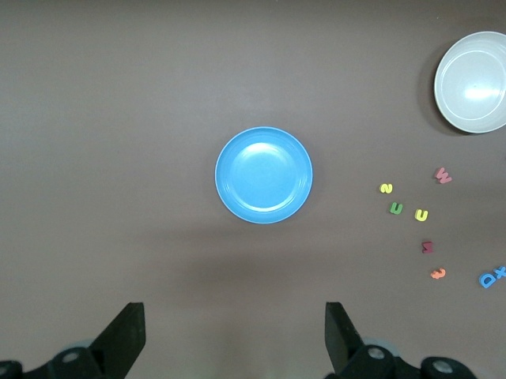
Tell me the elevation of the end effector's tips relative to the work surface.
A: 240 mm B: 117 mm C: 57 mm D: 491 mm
D

